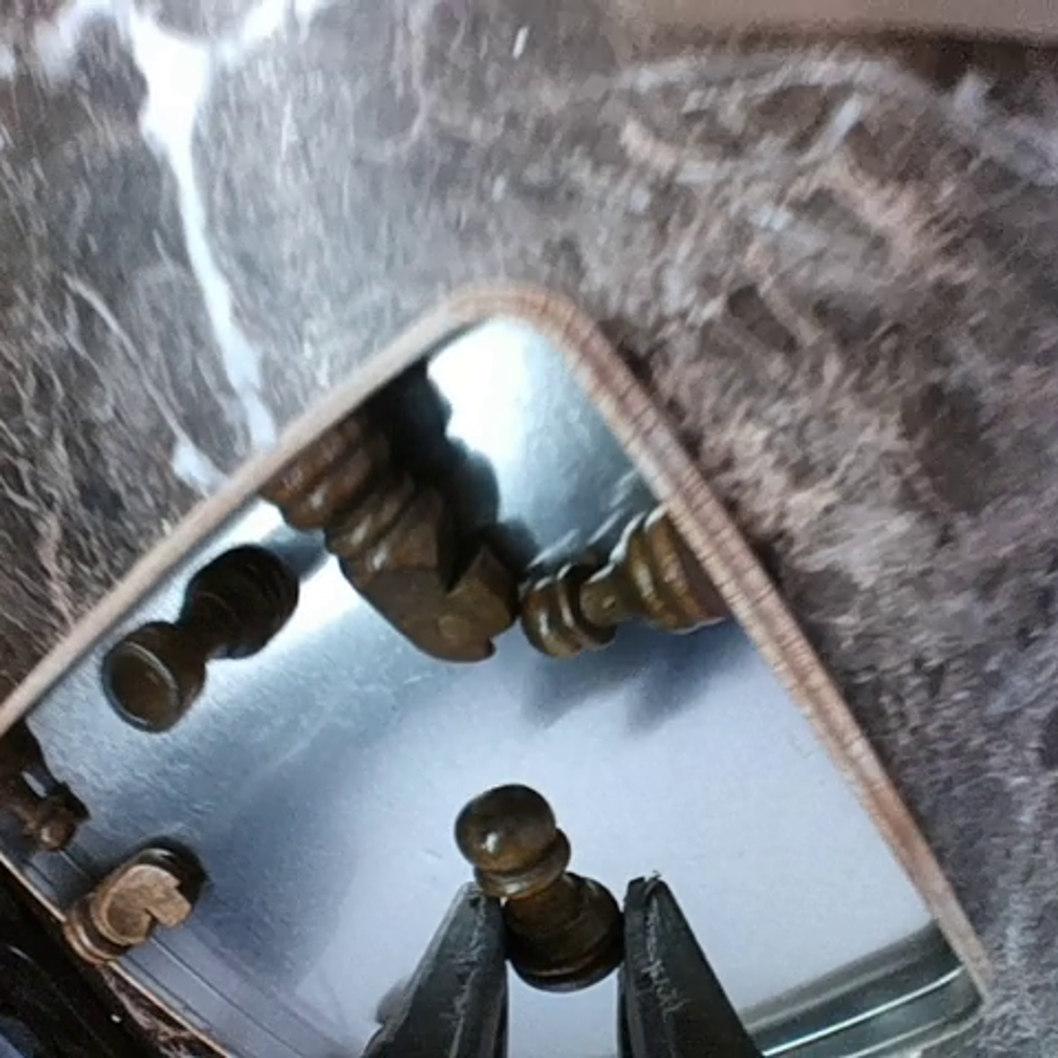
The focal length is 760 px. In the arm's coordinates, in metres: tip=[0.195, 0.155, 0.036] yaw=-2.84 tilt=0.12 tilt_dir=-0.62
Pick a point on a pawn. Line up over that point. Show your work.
Pawn: pixel (563, 915)
Going straight down, the gripper lands at: (574, 787)
Error right in the picture: about 0.001 m
Error up in the picture: about 0.011 m, after correcting for the viewing angle (in raw pixels, the point is below the landing spot)
Picture right, in the arm's axes = (cos(yaw), sin(yaw)) = (cos(-2.84), sin(-2.84)) = (-0.955, -0.297)
Picture up, in the arm's axes = (-sin(yaw), cos(yaw)) = (0.297, -0.955)
Move = error right * picture right + error up * picture up = 0.001 * (-0.955, -0.297) + 0.011 * (0.297, -0.955) = (0.002, -0.011) m
New position = tip + move = (0.195, 0.155) + (0.002, -0.011) = (0.197, 0.144) m
Distance to move = sqrt(0.002^2 + (-0.011)^2) = 0.011 m
Lined up already (within 0.02 m)? 0.011 < 0.02, so yes
